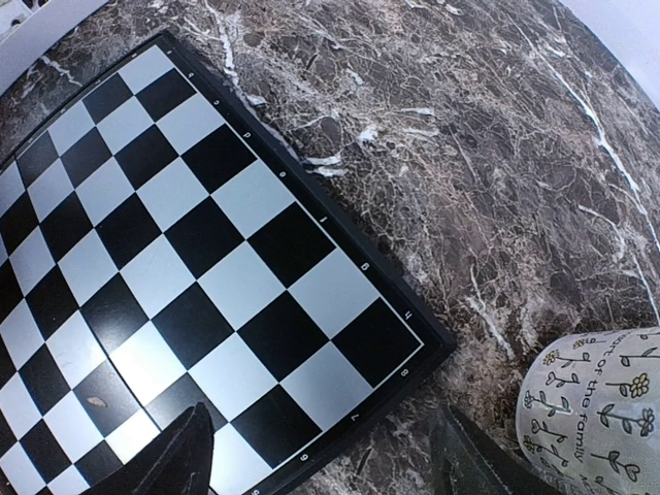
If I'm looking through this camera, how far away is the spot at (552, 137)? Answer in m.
0.217 m.

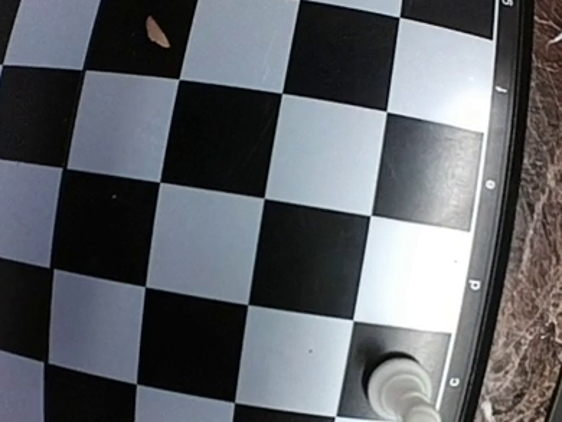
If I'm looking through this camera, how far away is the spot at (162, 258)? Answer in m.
0.144 m.

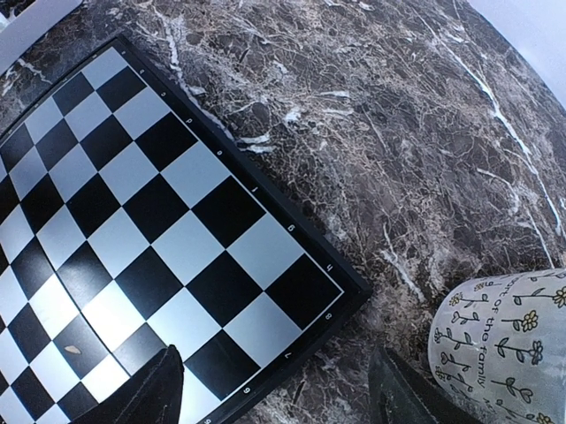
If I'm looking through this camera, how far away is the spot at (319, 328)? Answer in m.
0.162 m.

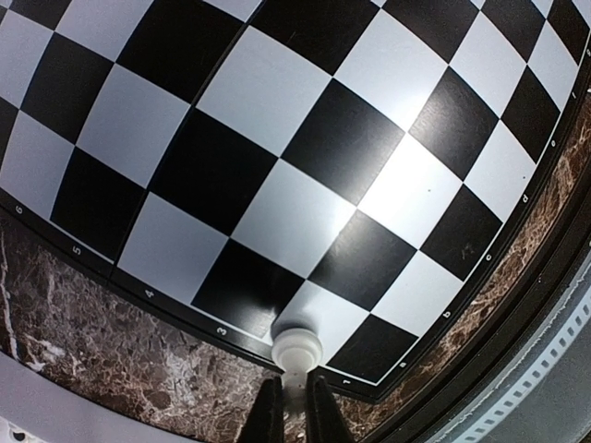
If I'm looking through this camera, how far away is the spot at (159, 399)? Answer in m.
0.147 m.

